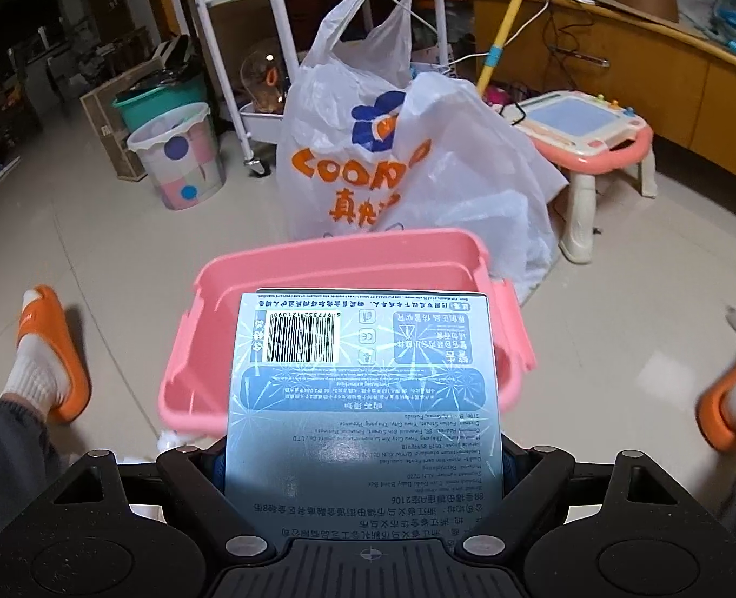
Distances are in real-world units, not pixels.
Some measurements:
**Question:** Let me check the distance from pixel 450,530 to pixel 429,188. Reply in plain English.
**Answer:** Roughly 42.3 cm in a straight line.

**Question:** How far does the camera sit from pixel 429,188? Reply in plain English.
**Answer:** It's about 46.5 cm away.

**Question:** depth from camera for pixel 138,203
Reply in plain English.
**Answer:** Roughly 86.8 cm.

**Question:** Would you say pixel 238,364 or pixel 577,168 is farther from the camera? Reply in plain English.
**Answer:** Pixel 577,168 is deeper.

